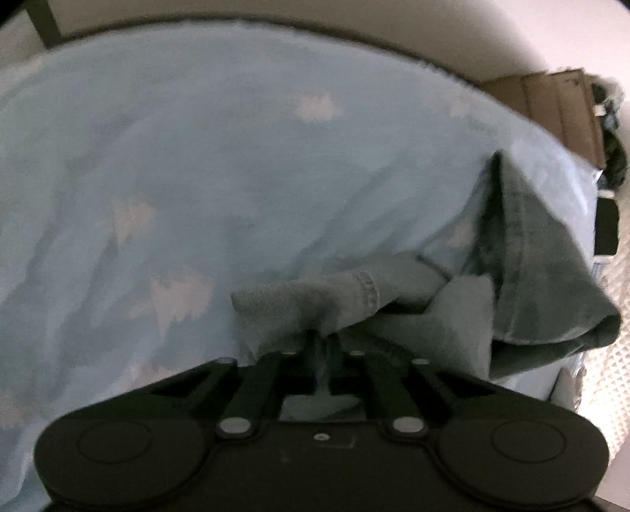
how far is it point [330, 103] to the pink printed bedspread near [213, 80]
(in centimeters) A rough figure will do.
I'd need a view that shows the pink printed bedspread, and this one doesn't.
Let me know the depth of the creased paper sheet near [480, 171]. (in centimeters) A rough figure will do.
The camera can't see the creased paper sheet from here.
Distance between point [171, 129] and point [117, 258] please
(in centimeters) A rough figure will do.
They're about 8 cm apart.
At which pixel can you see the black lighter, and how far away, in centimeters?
I can't tell, because I don't see any black lighter.
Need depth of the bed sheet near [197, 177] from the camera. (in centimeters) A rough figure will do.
It's roughly 16 cm from the lens.
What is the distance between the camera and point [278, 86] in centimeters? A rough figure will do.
Maybe 17 cm.
